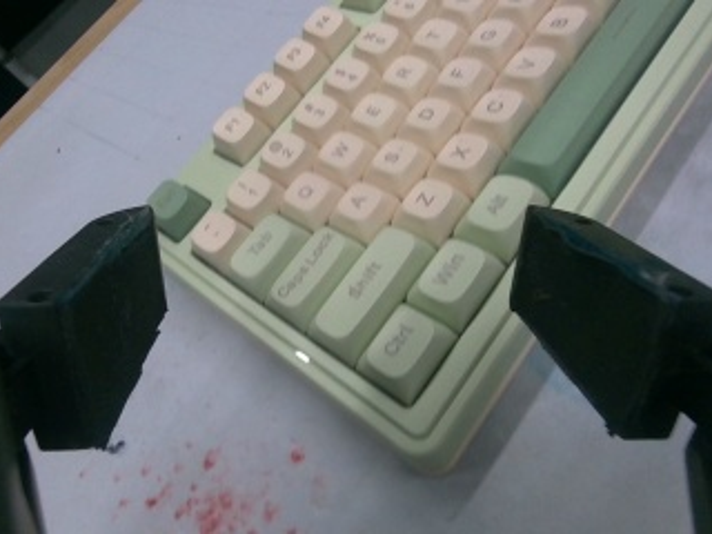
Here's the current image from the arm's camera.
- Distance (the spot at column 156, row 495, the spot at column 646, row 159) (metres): 0.188
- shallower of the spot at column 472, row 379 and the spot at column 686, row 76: spot at column 472, row 379
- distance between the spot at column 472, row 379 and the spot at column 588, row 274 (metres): 0.049
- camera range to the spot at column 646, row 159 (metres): 0.151
